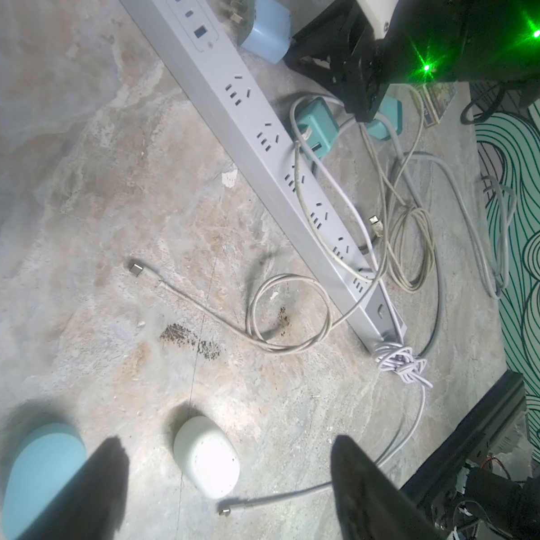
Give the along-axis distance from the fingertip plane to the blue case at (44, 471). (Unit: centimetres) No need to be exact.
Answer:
Approximately 5 cm.
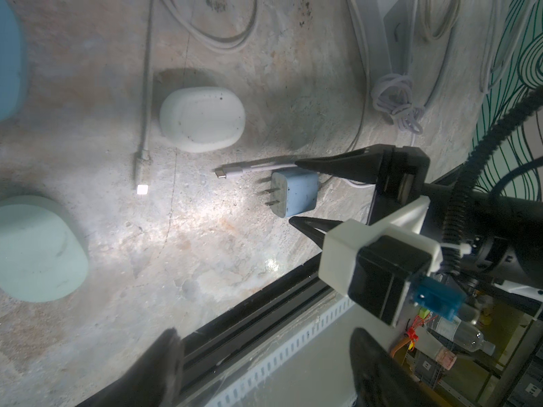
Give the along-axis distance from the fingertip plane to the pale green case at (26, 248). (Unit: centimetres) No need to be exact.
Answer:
Approximately 5 cm.
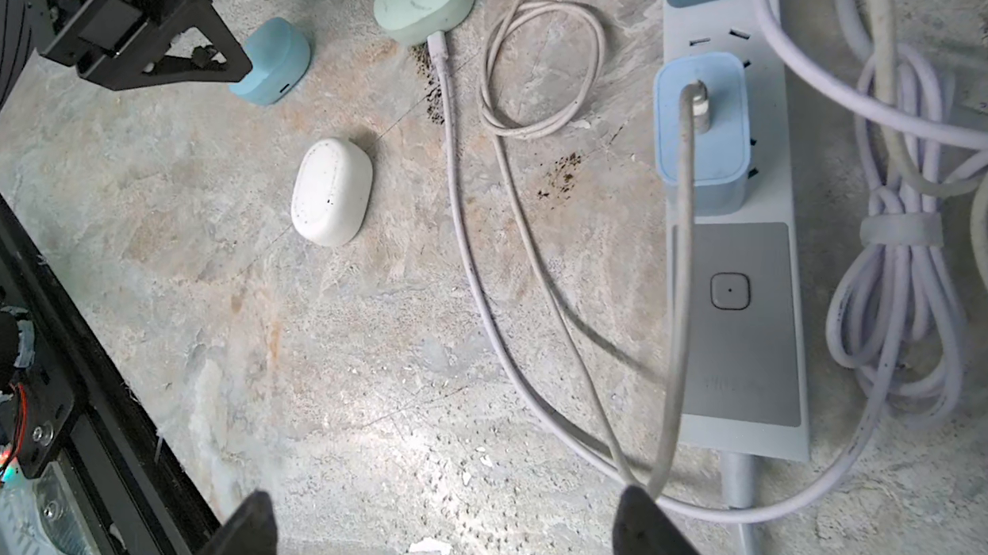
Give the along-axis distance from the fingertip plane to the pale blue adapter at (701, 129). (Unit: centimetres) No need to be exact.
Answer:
Approximately 10 cm.
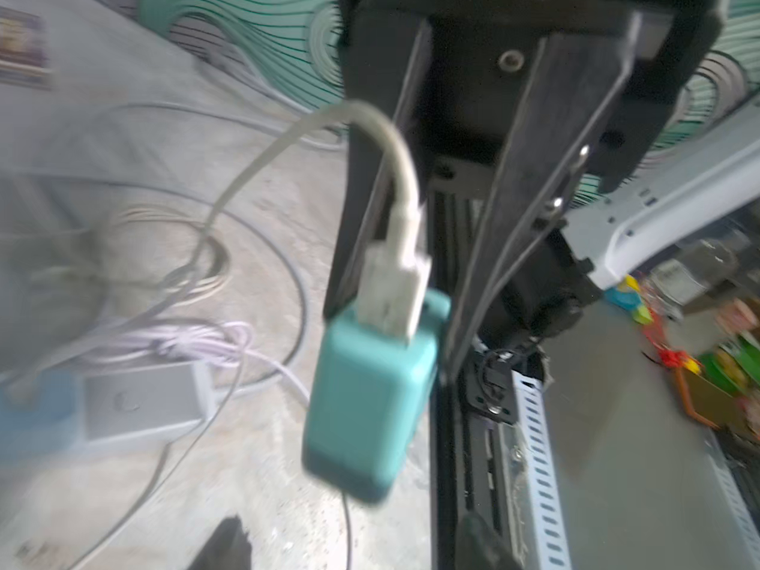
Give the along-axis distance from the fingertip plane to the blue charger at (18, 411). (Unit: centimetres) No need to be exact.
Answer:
Approximately 9 cm.
